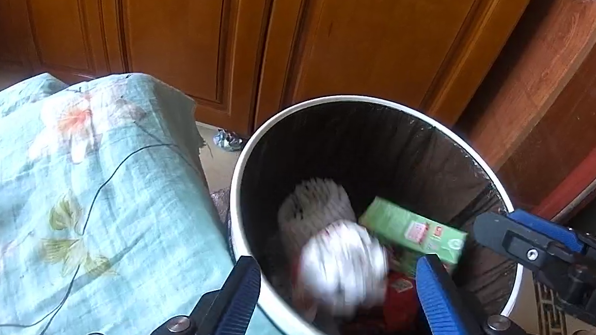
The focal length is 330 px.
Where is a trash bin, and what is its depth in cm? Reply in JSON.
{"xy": [251, 188], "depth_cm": 19.5}
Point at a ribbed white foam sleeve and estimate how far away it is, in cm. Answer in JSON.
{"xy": [316, 203], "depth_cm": 23.5}
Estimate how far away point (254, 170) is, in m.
0.195
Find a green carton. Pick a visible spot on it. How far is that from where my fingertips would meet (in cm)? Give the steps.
Where the fingertips would meet: pixel (337, 265), depth: about 13.1 cm
Green carton: pixel (411, 234), depth: about 23.7 cm
Ahead = object depth - fingertip depth = 23.7 - 13.1 = 10.6 cm
Right of the fingertips: about 5.5 cm
Down from the fingertips: about 0.5 cm
Total distance = sqrt(ahead^2 + right^2 + down^2) = sqrt(10.6^2 + 5.5^2 + 0.5^2) = 12.0 cm
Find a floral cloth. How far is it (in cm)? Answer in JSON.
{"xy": [76, 239], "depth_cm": 13.7}
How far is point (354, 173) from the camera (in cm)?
26.9
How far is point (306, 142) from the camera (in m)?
0.235
